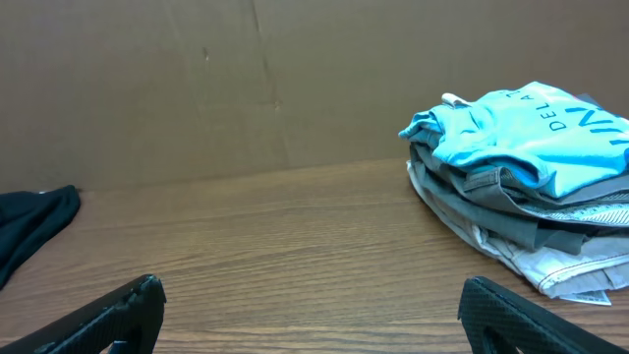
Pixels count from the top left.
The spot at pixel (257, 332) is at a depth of 30.5 centimeters.
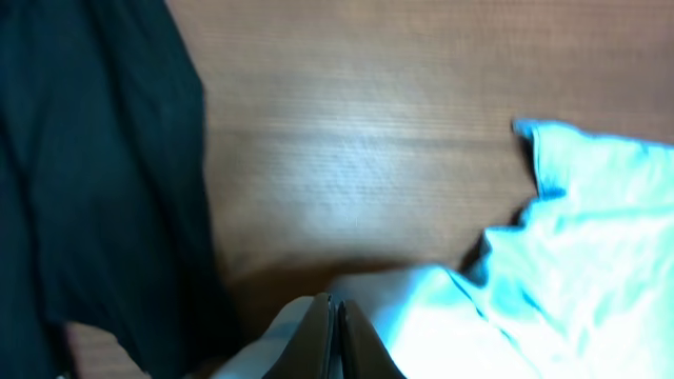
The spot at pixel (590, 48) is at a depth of 29.0 centimeters.
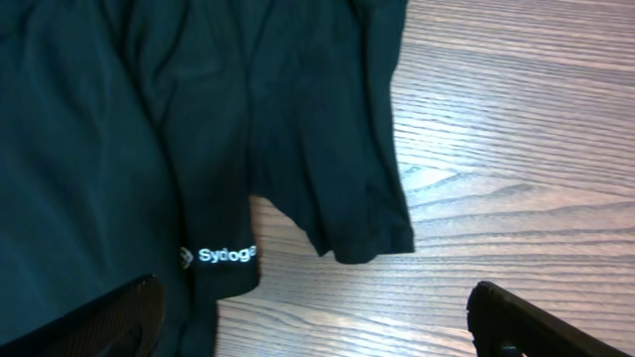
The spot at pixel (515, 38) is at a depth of 23.3 centimeters.
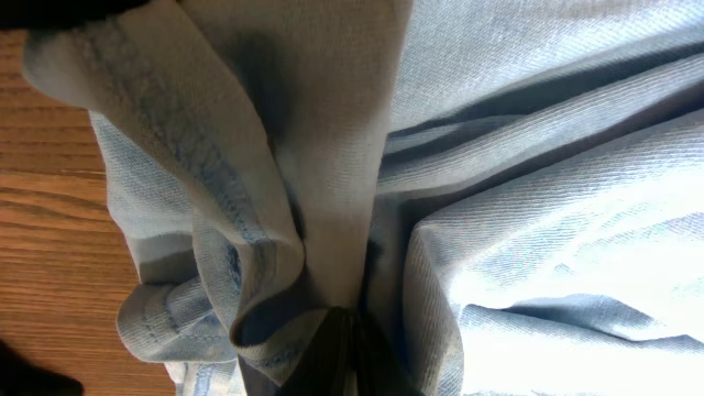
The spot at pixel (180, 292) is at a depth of 11.5 centimeters.
